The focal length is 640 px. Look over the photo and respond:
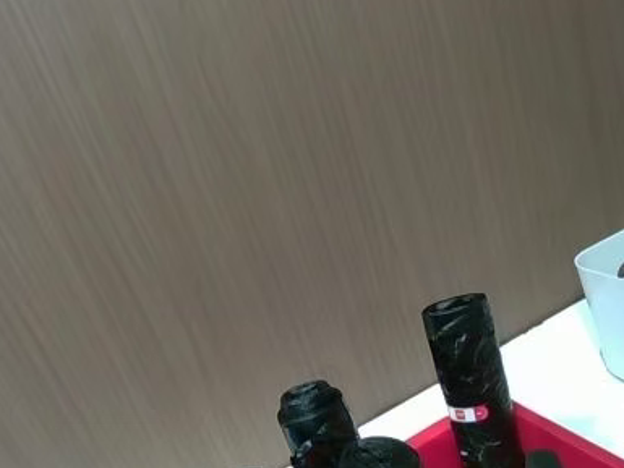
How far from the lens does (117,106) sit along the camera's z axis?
1.668 ft

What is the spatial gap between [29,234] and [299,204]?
215 mm

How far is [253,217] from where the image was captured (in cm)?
55.9

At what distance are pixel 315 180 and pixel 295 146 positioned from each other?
3.5 centimetres

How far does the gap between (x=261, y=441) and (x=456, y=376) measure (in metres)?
0.246

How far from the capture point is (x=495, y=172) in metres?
0.645

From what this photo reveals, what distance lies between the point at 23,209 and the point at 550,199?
50.6cm

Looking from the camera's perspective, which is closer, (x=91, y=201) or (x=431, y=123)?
(x=91, y=201)

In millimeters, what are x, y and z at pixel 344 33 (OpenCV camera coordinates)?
(29, -174, 565)

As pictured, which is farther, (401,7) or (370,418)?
(370,418)

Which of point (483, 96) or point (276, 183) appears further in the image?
point (483, 96)

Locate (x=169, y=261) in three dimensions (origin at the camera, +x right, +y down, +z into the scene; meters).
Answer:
(-0.116, 0.023, 0.538)

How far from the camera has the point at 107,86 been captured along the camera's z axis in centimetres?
50.5

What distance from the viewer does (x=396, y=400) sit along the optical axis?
0.640 metres

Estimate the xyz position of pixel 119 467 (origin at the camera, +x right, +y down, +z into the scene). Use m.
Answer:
(-0.163, 0.198, 0.544)

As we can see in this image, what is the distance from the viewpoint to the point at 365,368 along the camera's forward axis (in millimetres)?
621

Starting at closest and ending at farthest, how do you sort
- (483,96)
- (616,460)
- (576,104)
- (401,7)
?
1. (616,460)
2. (401,7)
3. (483,96)
4. (576,104)

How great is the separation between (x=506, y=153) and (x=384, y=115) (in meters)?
0.145

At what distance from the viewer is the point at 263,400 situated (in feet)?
1.919

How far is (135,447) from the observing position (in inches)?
21.55

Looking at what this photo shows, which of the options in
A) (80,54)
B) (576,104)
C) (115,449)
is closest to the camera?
(80,54)

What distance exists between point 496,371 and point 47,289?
0.343 meters

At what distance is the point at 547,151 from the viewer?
0.664 meters
